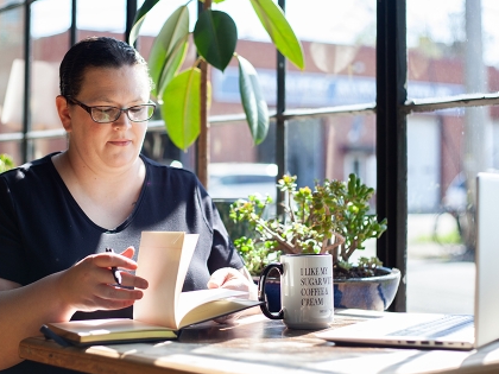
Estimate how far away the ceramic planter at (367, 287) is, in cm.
184.0
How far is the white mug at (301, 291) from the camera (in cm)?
147.9
